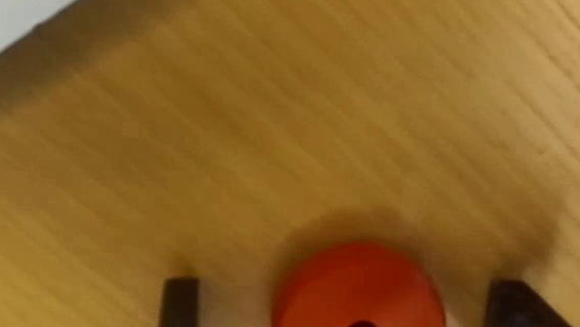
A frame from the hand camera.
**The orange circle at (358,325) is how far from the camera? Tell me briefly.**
Depth: 164 millimeters.

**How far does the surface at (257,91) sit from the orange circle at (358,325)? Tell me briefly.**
roughly 56 millimeters

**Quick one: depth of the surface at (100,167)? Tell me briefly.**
Depth: 154 millimeters.

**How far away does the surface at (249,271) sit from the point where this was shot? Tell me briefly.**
It's 164 millimeters away.

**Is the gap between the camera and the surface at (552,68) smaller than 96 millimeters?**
no

